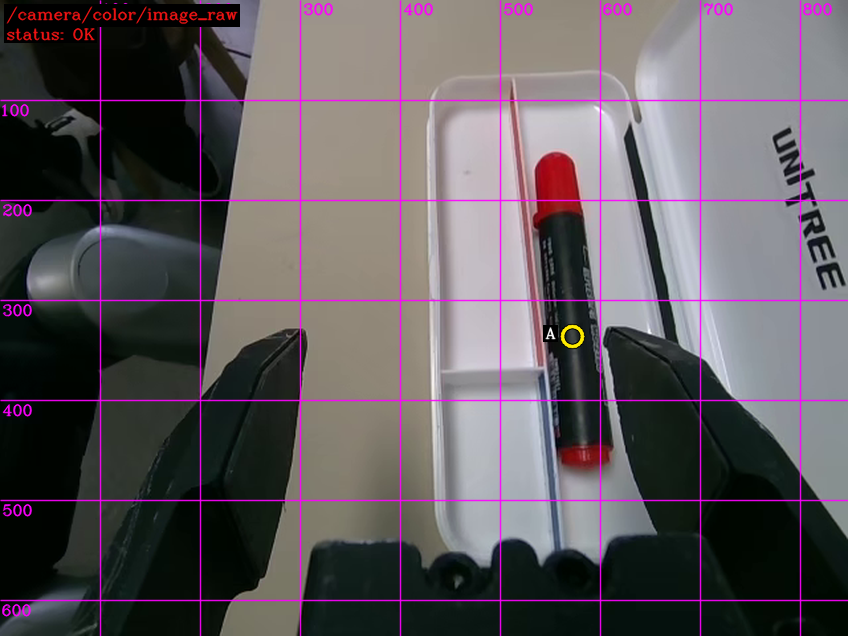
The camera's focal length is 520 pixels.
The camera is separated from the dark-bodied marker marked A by 17 centimeters.
